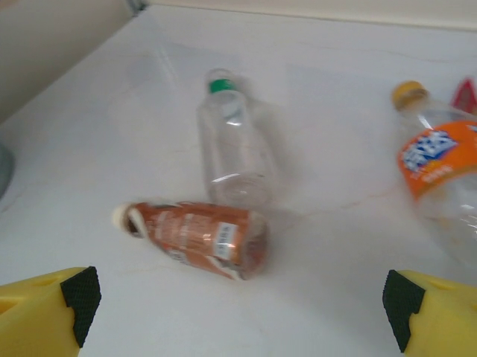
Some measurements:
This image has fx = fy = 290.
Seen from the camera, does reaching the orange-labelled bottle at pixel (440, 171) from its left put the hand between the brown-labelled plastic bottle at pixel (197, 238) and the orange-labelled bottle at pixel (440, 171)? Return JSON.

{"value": "yes"}

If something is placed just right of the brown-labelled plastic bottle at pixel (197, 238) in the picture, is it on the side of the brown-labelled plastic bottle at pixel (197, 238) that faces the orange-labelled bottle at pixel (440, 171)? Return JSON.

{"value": "yes"}

